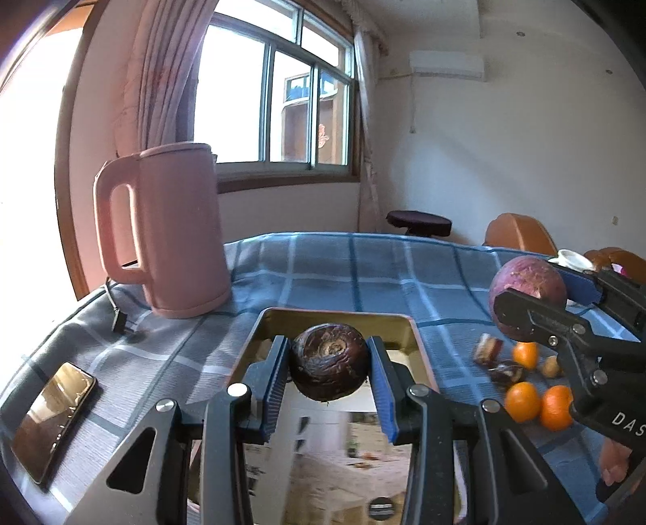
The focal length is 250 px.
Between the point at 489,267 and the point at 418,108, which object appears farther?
the point at 418,108

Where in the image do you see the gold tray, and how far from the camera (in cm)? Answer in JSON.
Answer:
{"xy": [416, 335], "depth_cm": 20.7}

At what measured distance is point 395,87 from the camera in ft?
6.650

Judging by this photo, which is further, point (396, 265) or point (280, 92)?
point (280, 92)

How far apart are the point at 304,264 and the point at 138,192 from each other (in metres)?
0.280

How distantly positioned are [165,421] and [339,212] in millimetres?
2257

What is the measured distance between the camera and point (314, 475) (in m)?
0.130

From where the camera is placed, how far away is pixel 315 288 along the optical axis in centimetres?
37.7

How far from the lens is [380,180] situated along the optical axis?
256.2cm

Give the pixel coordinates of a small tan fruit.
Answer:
[551, 368]

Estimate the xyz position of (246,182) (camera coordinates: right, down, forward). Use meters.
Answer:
(-0.422, -0.514, 1.217)

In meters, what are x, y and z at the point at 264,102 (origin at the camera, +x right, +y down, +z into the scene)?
(-0.370, -1.075, 1.205)

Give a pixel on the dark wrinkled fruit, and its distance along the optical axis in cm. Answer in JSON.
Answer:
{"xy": [329, 364], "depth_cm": 10.2}

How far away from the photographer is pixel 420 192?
2.393 metres

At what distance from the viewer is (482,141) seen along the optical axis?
1.821 meters

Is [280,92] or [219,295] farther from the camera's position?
[280,92]

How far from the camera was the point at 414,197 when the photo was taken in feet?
8.022

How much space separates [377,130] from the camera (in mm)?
2344

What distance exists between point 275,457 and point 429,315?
0.856 ft

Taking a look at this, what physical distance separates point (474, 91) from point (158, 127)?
2.693m
